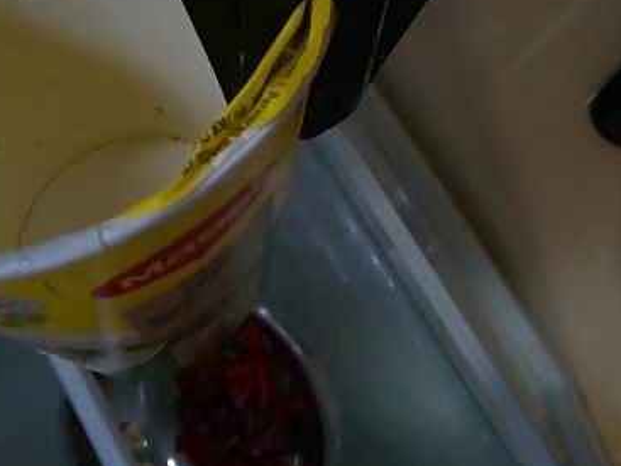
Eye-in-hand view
1. From this vantage point, how far off is the point at column 93, row 302 (cm)? Number only.
6.8
2. distance from camera to the point at column 73, row 56 (cm)? Number only.
12.8
3. I want to know how far the point at column 158, row 249 is from the camera. [cm] Number only.
6.3
